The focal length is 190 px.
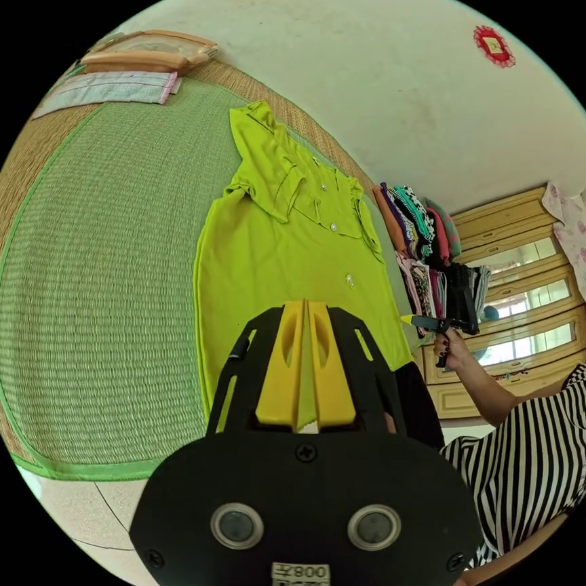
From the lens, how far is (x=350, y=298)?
21.48 inches

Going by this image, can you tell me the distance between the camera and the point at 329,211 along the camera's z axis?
617 mm

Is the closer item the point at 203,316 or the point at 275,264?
the point at 203,316

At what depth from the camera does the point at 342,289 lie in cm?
52.8

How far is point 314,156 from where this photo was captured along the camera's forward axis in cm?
67.7

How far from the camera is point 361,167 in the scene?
4.052 ft

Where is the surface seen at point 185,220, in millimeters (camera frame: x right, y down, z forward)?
(-175, -120, 274)

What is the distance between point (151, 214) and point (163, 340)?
0.191 metres

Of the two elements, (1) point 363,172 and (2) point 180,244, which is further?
(1) point 363,172

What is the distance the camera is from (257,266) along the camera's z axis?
0.341 metres

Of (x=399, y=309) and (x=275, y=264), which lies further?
(x=399, y=309)

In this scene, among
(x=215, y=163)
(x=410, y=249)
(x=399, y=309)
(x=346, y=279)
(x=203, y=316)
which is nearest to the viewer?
(x=203, y=316)

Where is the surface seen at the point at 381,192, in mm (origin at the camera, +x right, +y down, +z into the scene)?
(631, -743, 1201)

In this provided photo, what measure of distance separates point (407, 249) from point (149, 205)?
1353 mm

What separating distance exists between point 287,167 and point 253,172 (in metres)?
0.157

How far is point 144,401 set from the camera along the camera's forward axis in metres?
0.159

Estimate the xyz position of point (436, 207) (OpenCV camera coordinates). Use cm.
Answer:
(136.2, -86.3, 142.1)

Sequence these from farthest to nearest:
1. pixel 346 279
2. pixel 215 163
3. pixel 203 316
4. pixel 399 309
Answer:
pixel 399 309
pixel 346 279
pixel 215 163
pixel 203 316

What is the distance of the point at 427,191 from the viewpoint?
4.657ft

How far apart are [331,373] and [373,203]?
1.350 metres

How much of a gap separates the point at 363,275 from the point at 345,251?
119 mm

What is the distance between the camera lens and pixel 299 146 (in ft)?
1.996

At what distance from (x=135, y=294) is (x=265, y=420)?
23.7 centimetres
